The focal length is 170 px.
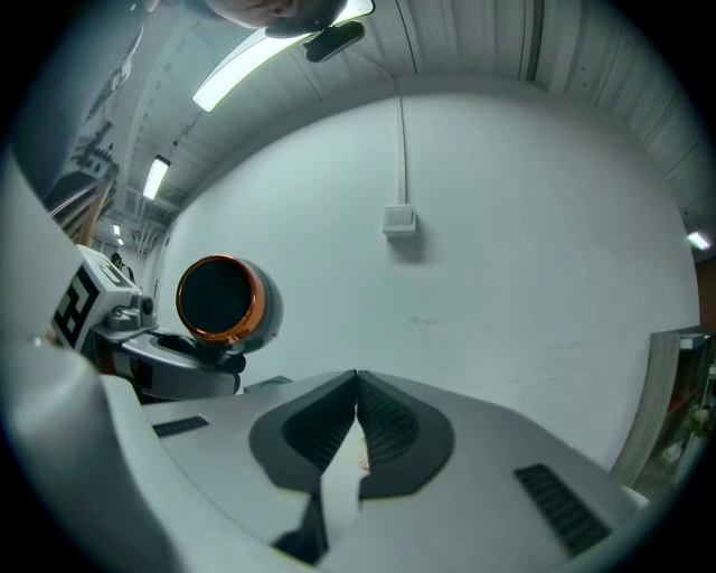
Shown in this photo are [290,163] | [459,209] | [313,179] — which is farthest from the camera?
[290,163]

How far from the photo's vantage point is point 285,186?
0.702 meters

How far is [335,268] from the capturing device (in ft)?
1.699

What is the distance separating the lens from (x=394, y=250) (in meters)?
0.459

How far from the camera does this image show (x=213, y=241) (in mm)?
929

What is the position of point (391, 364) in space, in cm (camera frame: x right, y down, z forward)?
(7.9, 20.5, 41.7)

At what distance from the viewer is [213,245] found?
915 mm

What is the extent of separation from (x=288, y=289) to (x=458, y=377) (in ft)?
1.925

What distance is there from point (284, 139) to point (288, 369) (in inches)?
51.61

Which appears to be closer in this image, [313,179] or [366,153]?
[366,153]

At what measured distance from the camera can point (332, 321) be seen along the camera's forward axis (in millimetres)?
492

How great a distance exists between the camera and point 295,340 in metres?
0.531

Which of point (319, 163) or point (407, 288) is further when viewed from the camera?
point (319, 163)

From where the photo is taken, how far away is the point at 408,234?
0.427 meters

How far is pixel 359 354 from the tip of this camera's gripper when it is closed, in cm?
36.9

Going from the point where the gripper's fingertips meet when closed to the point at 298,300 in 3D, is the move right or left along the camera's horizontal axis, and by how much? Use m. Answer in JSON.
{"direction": "left", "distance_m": 0.205}

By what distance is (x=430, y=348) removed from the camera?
39.1 centimetres

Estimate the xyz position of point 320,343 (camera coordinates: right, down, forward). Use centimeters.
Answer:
(-12.4, 17.4, 49.7)

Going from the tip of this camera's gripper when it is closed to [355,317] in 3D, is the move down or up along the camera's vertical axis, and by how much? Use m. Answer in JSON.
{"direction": "down", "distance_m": 0.034}

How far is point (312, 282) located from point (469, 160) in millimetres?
654

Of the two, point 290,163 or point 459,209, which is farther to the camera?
point 290,163

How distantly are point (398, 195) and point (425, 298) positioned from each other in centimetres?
31.5

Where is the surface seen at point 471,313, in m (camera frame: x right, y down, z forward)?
(0.270, 0.067, 0.368)

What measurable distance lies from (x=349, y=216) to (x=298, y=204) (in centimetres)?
27.2

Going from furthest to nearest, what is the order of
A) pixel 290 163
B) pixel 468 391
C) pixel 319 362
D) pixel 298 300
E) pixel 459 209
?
1. pixel 290 163
2. pixel 298 300
3. pixel 319 362
4. pixel 459 209
5. pixel 468 391

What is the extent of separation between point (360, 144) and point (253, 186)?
0.705 m

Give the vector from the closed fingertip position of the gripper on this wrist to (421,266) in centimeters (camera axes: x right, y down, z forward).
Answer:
(16.5, -10.4, 32.0)
